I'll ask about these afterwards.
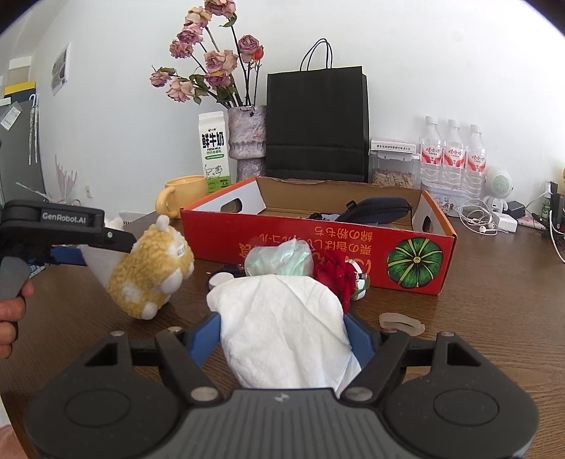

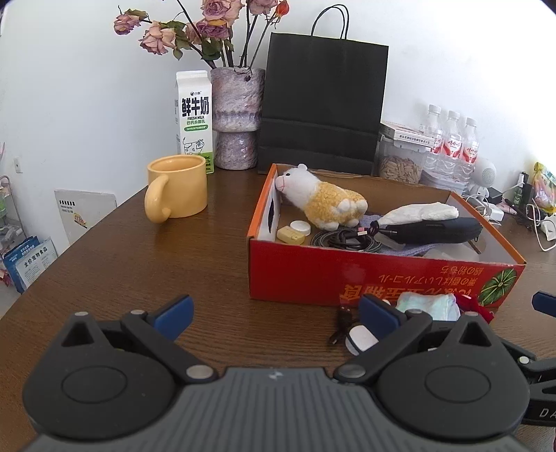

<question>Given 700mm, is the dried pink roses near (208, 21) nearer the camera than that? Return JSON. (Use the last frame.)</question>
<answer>{"answer": true}</answer>
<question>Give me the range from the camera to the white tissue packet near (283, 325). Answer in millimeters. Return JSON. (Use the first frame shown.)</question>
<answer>{"answer_mm": 132}</answer>
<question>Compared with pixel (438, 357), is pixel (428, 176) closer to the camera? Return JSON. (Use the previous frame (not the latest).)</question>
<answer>{"answer": false}</answer>
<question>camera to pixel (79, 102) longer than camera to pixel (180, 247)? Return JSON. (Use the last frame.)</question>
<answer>{"answer": true}</answer>
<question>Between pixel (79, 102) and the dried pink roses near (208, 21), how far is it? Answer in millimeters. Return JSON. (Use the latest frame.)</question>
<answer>{"answer_mm": 658}</answer>
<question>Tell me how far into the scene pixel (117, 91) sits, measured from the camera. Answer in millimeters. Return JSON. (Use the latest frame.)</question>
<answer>{"answer_mm": 615}</answer>
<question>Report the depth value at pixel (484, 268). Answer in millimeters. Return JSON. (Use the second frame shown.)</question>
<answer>{"answer_mm": 202}</answer>
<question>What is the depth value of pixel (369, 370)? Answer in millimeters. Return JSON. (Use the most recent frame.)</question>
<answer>{"answer_mm": 60}</answer>
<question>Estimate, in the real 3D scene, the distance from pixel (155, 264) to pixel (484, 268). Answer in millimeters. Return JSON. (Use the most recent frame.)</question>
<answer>{"answer_mm": 365}</answer>
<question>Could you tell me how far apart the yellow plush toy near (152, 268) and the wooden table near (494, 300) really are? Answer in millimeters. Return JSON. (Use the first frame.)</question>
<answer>{"answer_mm": 361}</answer>
